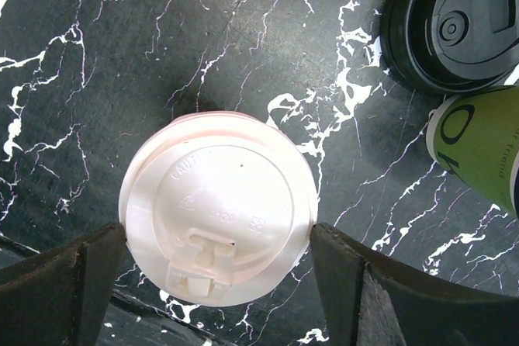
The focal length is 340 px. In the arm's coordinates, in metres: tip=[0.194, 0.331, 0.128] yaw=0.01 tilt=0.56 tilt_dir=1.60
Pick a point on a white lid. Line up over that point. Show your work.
White lid: pixel (216, 207)
Where the gripper would land: (214, 229)
Offset right in the image ≈ 0.001 m
Offset up in the image ≈ 0.013 m
Image right, in the arm's axes = (cos(yaw), sin(yaw)) = (cos(0.01), sin(0.01)) = (1.000, 0.010)
Image up, in the arm's axes = (-sin(yaw), cos(yaw)) = (-0.010, 1.000)
Move = offset right * image right + offset up * image up = 0.001 * (1.000, 0.010) + 0.013 * (-0.010, 1.000) = (0.001, 0.013) m
Target = tip + move = (0.194, 0.331) + (0.001, 0.013) = (0.195, 0.344) m
Length of the move = sqrt(0.001^2 + 0.013^2) = 0.013 m
Lined up before the move (within 0.02 m)? 0.013 < 0.02, so yes
